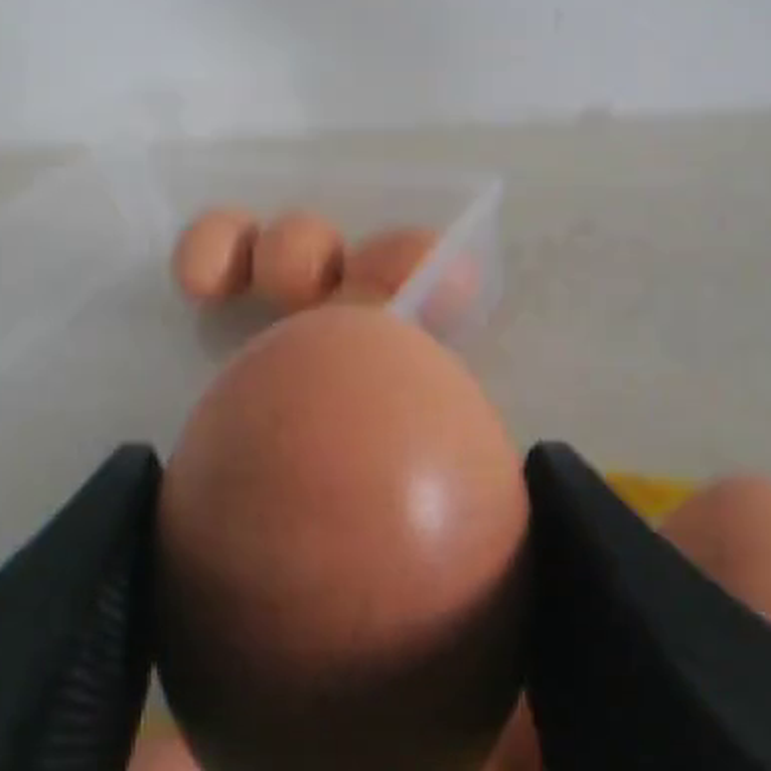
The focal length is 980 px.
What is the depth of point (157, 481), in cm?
11.0
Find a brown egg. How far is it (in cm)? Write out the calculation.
Pixel: (344, 501)
Edge pixels: (157, 537), (525, 537)
Apparent size = 525 - 157 = 368 px
Physical size ≈ 3.8 cm
Depth = focal length * physical size / apparent size = 980 * 3.8 / 368 = 10.1 cm
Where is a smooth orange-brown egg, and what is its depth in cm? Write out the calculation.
Pixel: (301, 245)
Edge pixels: (255, 261), (342, 261)
Apparent size = 342 - 255 = 87 px
Physical size ≈ 3.9 cm
Depth = focal length * physical size / apparent size = 980 * 3.9 / 87 = 43.9 cm
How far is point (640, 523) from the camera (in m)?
0.10
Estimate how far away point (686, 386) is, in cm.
35.5
